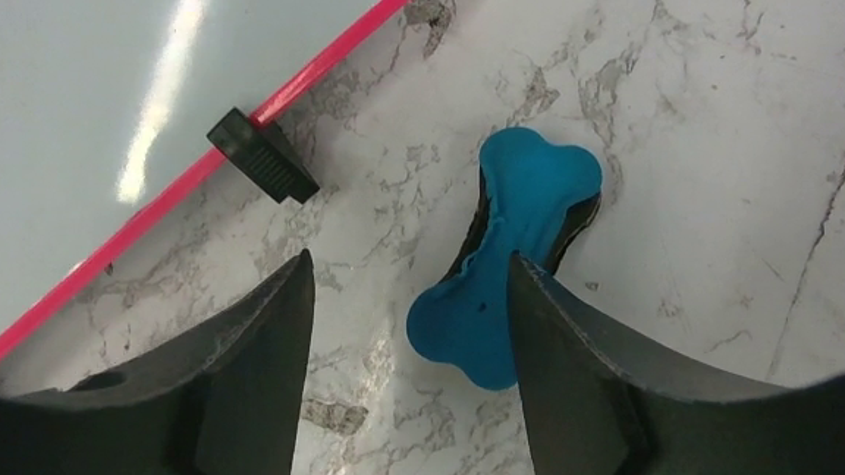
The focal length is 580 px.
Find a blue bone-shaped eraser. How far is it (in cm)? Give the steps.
Location: (517, 225)
Edges: (452, 364), (556, 144)
Size in pixels = √((556 − 452)² + (364 − 144)²) = 243 px
Actual size ≈ 7.0 cm
Distance = focal length × actual size ÷ size in pixels = 580 × 7.0 ÷ 243 = 16.7 cm
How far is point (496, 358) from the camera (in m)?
0.160
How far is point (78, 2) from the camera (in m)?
0.181
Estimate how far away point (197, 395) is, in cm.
7.0
